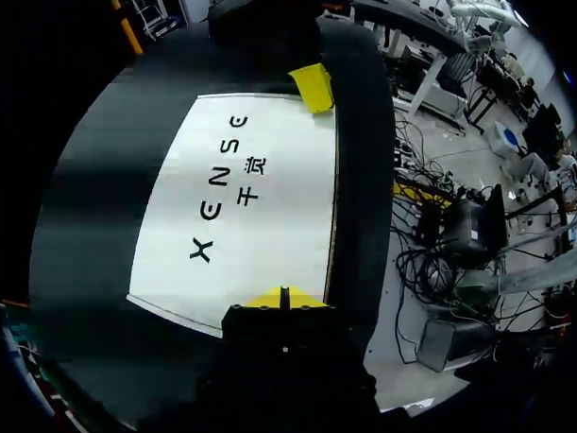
Please tell me the depth of the point at 372,219 as seen from the camera. A rough figure will do. Tell me briefly.

Around 16 cm.

checking depth order, the point at 212,76 or the point at 285,296 nearer the camera? Tell me briefly.

Should be the point at 285,296.

Depth to the point at 335,238, please. A rough figure will do. Tell me briefly.

16 cm, roughly.

quick q: the point at 165,103 farther from cam than the point at 229,167?

yep

